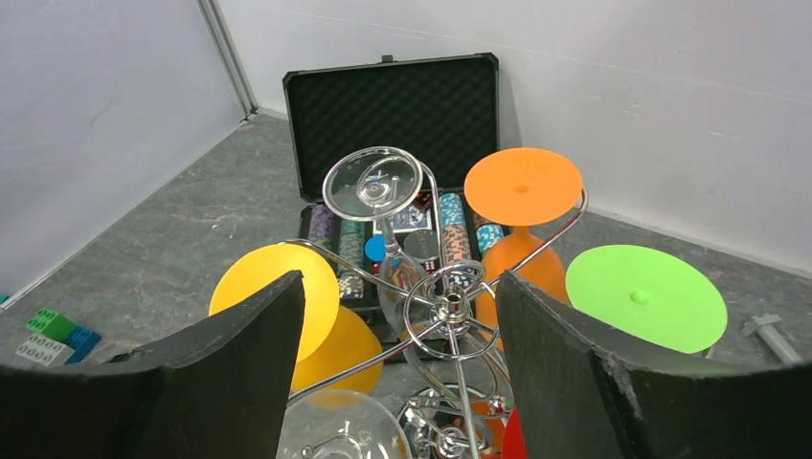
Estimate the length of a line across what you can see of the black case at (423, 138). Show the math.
Actual size ≈ 33.0 cm
Edge pixels: (294, 152), (498, 131)
Size in the image = √((498 - 294)² + (152 - 131)²) = 205 px
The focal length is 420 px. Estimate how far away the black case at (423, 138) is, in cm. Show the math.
Distance from the camera = focal length × actual size / size in the image = 420 × 33.0 / 205 = 67.6 cm
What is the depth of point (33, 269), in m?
0.755
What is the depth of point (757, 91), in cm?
49.8
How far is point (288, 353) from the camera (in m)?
0.126
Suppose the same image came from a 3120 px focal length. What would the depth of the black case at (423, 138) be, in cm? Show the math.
Distance from the camera = focal length × actual size / size in the image = 3120 × 33.0 / 205 = 502.2 cm
